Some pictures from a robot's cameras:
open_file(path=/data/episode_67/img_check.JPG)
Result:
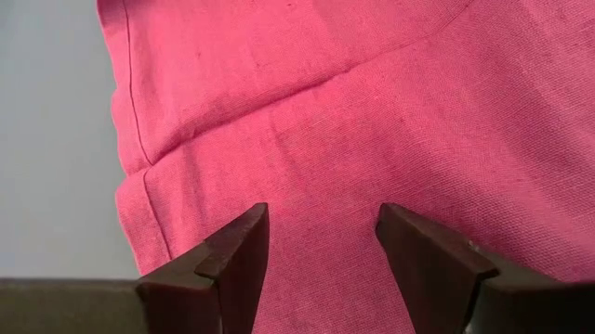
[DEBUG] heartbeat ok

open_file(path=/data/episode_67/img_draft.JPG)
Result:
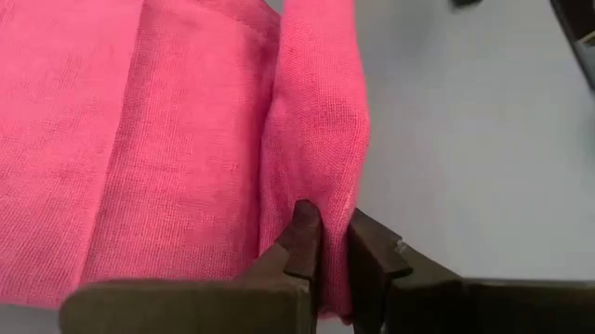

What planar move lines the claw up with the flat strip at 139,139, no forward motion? left by 65 mm, then up by 30 mm
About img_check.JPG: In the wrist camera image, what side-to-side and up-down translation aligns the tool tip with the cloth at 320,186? left by 2 mm, then up by 10 mm
